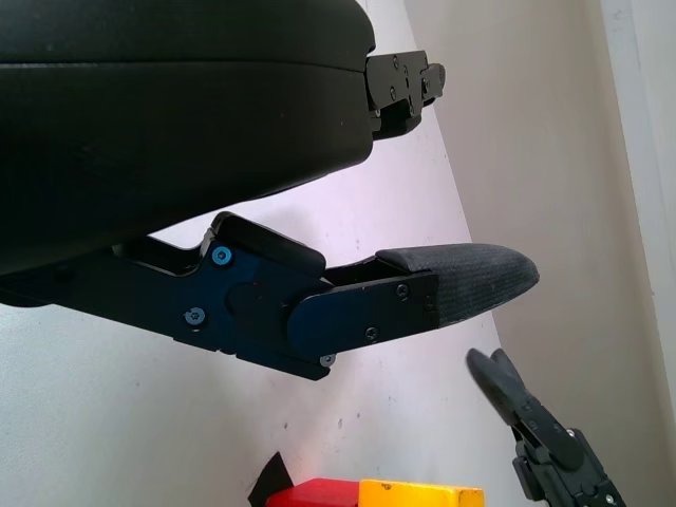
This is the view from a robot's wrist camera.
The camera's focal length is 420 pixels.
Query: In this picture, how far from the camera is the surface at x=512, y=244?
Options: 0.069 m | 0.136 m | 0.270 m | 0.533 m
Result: 0.533 m
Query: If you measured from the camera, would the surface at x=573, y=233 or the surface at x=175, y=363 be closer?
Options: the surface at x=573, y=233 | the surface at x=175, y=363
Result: the surface at x=175, y=363
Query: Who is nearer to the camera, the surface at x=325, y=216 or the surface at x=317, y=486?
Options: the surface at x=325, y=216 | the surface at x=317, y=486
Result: the surface at x=317, y=486
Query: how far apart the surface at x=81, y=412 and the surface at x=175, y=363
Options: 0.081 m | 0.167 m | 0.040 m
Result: 0.040 m
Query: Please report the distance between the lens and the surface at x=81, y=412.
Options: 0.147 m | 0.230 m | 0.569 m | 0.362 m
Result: 0.147 m
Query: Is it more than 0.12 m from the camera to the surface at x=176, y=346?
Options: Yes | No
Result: Yes
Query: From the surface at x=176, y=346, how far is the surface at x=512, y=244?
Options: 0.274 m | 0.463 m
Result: 0.463 m
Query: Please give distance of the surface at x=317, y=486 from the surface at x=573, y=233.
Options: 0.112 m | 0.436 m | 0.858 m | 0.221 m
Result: 0.436 m
